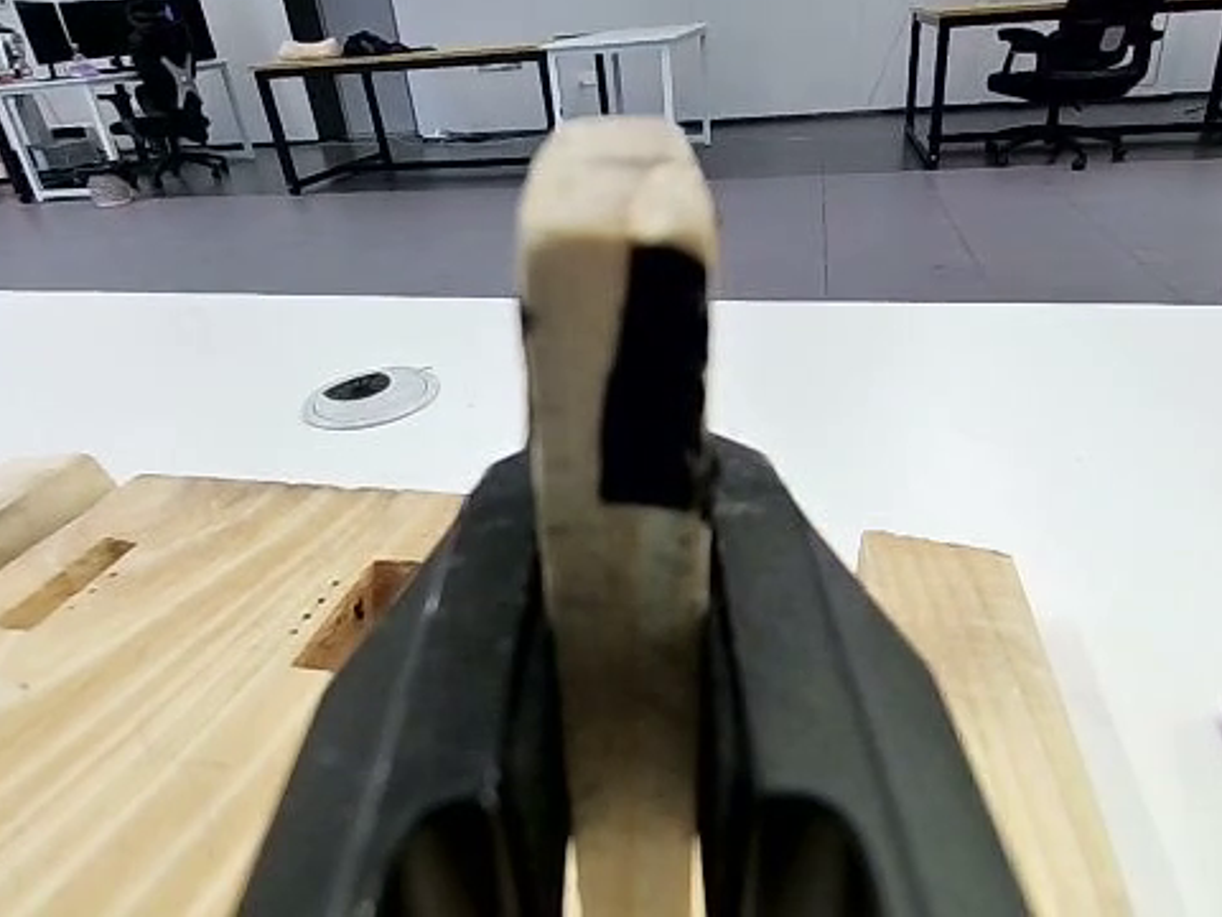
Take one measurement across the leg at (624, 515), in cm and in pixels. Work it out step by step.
True size: about 1.3 cm
Edge pixels: (535, 515), (701, 515)
Size in pixels = 701 - 535 = 166 px
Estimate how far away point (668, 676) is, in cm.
6.4
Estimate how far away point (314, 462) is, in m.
0.276
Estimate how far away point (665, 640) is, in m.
0.063
